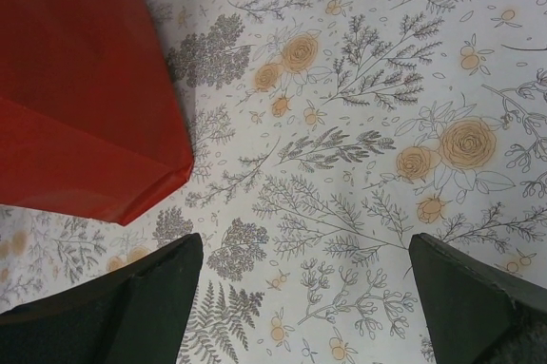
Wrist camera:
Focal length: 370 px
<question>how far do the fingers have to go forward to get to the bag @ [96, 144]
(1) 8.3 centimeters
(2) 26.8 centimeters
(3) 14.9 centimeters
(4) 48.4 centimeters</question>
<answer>(3) 14.9 centimeters</answer>
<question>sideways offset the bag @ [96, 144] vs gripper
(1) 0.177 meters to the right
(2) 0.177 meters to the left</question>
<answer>(2) 0.177 meters to the left</answer>
